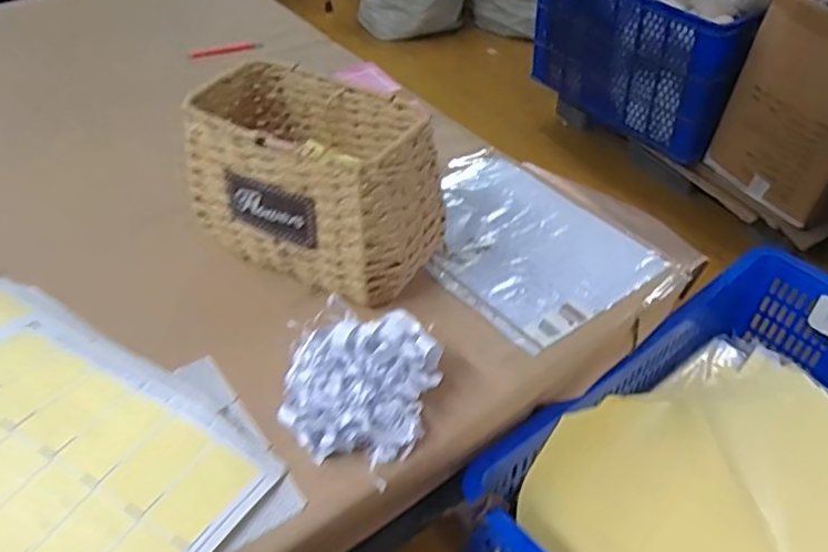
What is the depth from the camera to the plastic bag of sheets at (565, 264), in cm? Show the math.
Opposite edges: (454, 158), (659, 288)
Physical size parallel to the image plane ≈ 29.7 cm
Size in the image = √((659 − 454)² + (288 − 158)²) = 243 px
Focal length ≈ 650 px
Depth = focal length × physical size / size in the image = 650 × 29.7 / 243 = 79.4 cm
